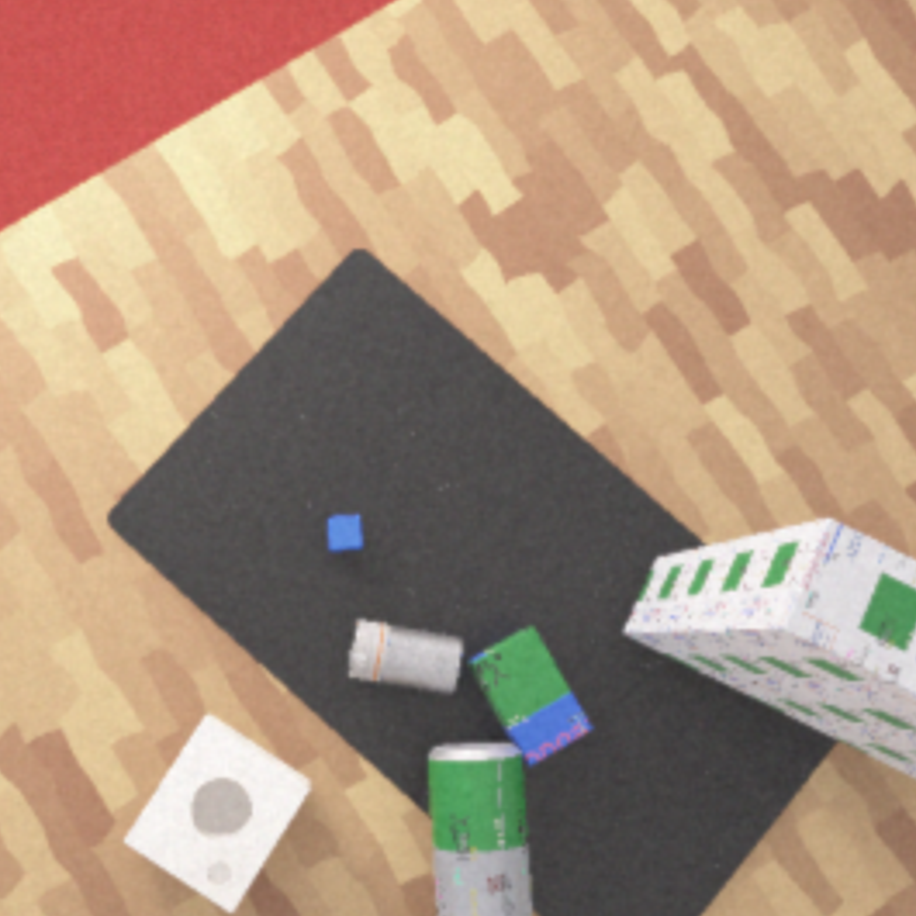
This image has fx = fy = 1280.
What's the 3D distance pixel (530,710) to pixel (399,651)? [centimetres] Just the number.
8.3
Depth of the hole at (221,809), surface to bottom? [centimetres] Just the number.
2.2
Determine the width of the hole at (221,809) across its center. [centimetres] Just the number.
3.4
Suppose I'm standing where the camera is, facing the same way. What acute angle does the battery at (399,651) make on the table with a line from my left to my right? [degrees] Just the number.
9
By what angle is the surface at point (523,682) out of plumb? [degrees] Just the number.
90
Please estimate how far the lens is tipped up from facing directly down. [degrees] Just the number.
11
